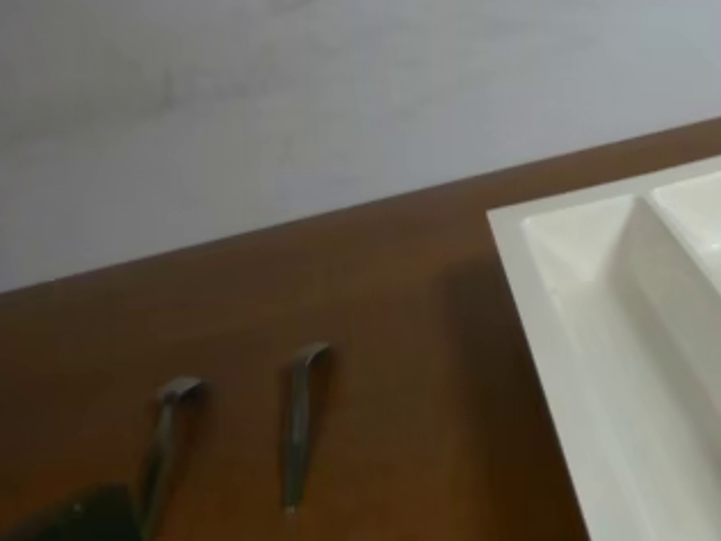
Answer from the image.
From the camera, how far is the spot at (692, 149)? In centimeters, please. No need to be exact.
~55cm

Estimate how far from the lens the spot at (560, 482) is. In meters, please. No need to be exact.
~0.31m

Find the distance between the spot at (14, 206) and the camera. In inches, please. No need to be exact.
~25in

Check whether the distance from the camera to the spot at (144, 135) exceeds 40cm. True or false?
True

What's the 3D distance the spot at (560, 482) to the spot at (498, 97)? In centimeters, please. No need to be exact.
~37cm

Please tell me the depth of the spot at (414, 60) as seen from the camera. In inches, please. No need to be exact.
~23in

